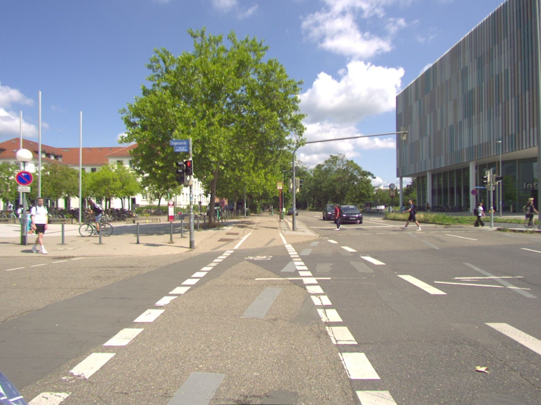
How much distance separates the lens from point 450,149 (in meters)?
59.7

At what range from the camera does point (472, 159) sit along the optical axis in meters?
54.6

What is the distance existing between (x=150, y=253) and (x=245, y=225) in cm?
1115

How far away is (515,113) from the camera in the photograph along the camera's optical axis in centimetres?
4476

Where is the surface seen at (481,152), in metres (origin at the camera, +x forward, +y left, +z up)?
(51.30, -31.13, 7.25)

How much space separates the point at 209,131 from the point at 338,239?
26.1 feet

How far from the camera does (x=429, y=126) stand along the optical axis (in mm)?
67412

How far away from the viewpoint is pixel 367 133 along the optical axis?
2107cm

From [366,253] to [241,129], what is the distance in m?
11.2

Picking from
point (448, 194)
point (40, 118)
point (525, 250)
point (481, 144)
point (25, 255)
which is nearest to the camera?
point (525, 250)

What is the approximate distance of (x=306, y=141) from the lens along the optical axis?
63.9ft

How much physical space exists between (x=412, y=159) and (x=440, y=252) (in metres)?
71.2

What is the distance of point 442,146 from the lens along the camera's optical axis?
62.2 m

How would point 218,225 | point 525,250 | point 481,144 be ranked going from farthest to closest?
point 481,144 → point 218,225 → point 525,250

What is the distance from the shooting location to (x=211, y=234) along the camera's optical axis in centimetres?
1590

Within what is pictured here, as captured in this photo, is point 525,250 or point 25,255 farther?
point 25,255

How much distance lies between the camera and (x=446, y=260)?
837cm

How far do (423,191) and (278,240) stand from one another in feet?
249

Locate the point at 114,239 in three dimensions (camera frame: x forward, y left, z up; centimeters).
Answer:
(1440, 678, -156)

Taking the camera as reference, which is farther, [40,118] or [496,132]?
[496,132]

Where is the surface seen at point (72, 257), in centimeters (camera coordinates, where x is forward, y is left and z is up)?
(991, 596, -162)

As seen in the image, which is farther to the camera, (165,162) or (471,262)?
(165,162)

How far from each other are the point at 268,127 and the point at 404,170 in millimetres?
69402
